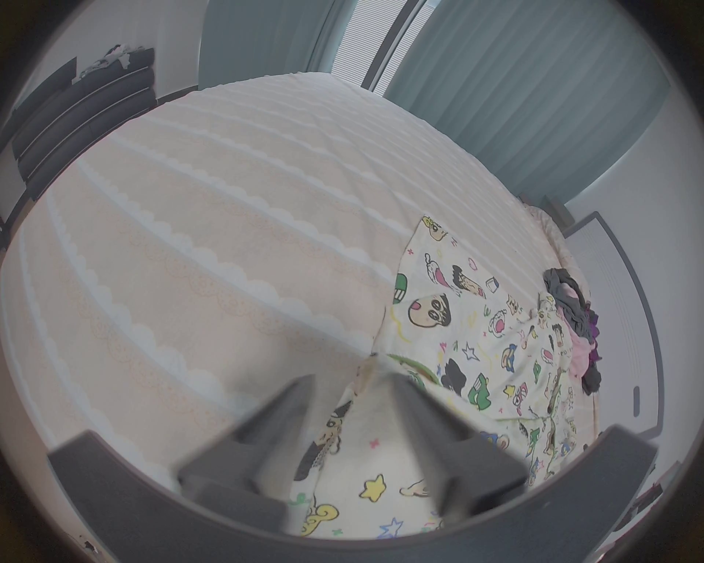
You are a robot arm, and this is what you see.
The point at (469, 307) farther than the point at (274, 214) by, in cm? 3.6
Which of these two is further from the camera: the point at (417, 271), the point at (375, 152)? point at (375, 152)
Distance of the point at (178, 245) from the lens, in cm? 12.4
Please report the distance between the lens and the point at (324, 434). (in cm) 10.7
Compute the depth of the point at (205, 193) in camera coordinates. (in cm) 15.4
